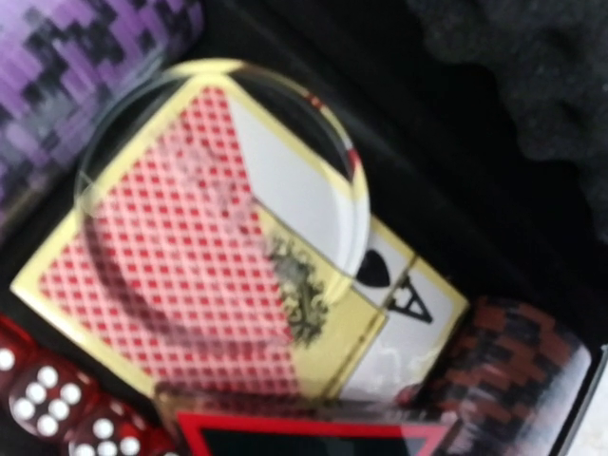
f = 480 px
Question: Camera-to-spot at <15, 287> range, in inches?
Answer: 3.5 inches

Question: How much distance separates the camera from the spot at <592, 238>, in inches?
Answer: 4.7 inches

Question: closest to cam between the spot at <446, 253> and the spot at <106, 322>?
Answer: the spot at <106, 322>

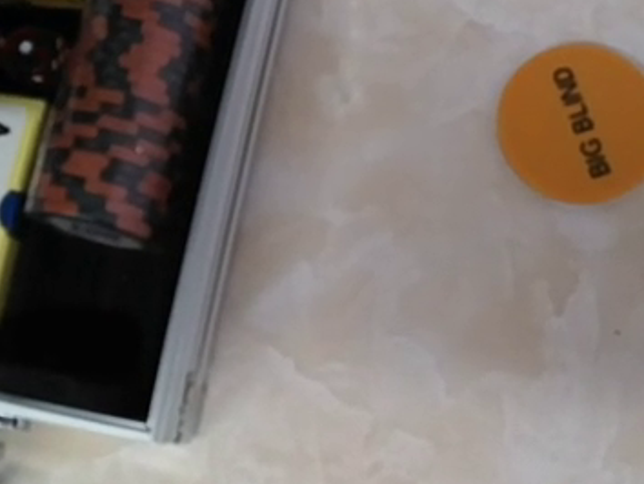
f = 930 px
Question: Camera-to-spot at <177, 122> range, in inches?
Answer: 9.5 inches

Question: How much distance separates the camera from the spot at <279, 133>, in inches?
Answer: 10.8 inches

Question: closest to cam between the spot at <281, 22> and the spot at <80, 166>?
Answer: the spot at <80, 166>

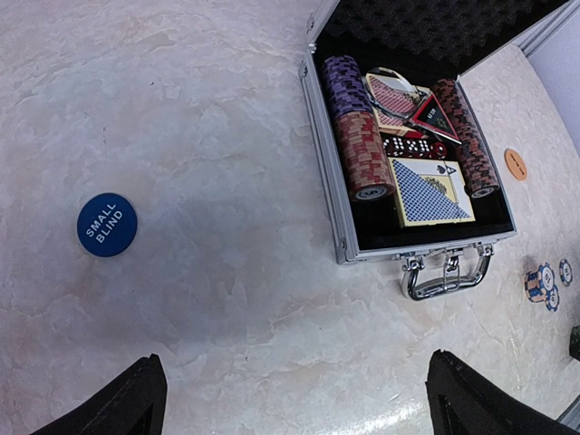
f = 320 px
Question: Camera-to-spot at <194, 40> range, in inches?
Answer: 11.5 inches

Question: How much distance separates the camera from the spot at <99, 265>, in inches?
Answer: 7.9 inches

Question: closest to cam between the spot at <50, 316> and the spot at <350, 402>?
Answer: the spot at <50, 316>

